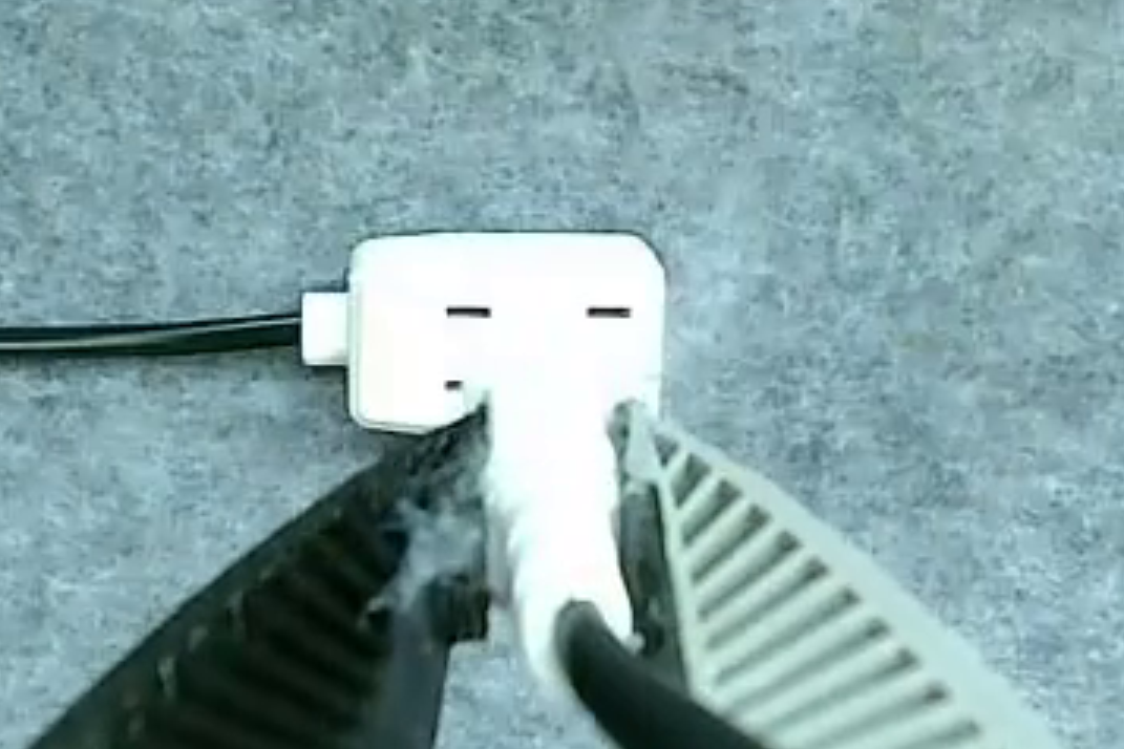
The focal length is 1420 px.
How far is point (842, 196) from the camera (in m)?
0.24
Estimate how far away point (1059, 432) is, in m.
0.27
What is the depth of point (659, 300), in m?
0.22
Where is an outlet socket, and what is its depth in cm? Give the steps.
Location: (502, 319)
Endpoints: (303, 333), (662, 333)
Size in the image = 662 − 303 = 359 px
Physical size ≈ 5.6 cm
Distance = focal length × physical size ÷ size in the image = 1420 × 5.6 ÷ 359 = 22.2 cm
